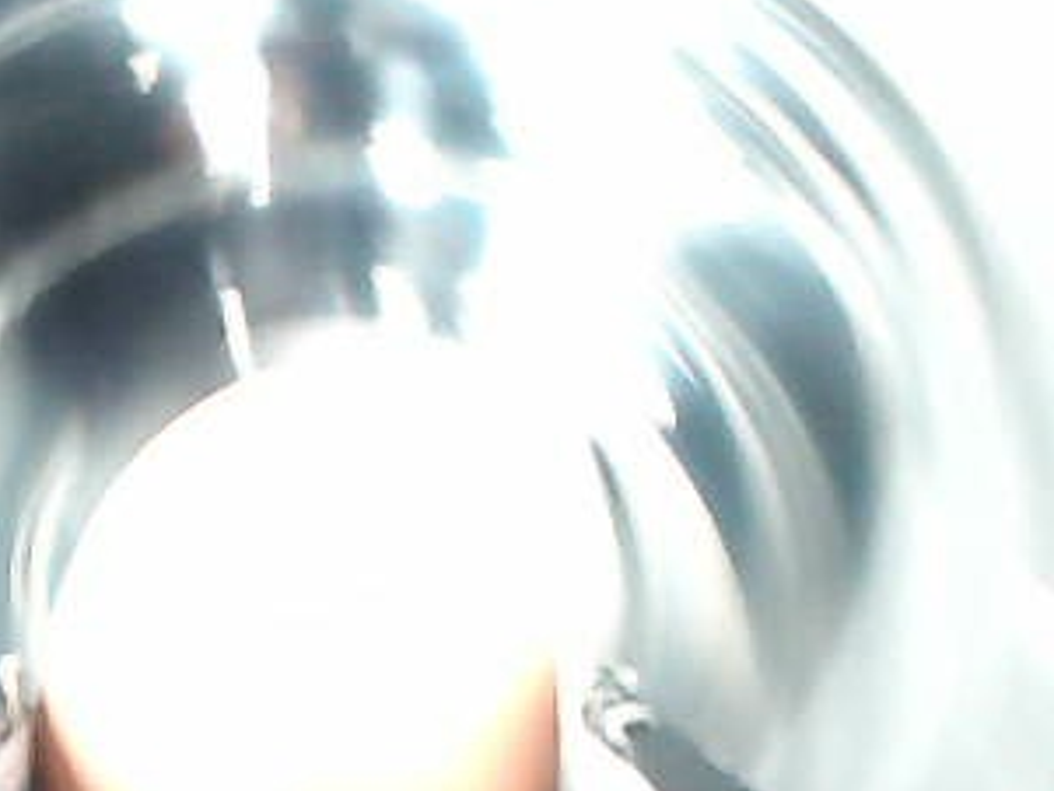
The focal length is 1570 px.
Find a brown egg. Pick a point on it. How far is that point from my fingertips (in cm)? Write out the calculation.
Where the fingertips would meet: at (314, 780), depth ~ 12.3 cm
Brown egg: at (292, 666), depth ~ 11.3 cm
Ahead = object depth - fingertip depth = 11.3 - 12.3 = -1.0 cm
Right of the fingertips ~ -0.2 cm
Down from the fingertips ~ -1.1 cm
Total distance = sqrt(ahead**2 + right**2 + down**2) = sqrt((-1.0)**2 + (-0.2)**2 + (-1.1)**2) = 1.5 cm
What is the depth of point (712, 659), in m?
0.338
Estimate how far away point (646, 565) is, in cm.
34.7
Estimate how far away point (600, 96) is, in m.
0.335
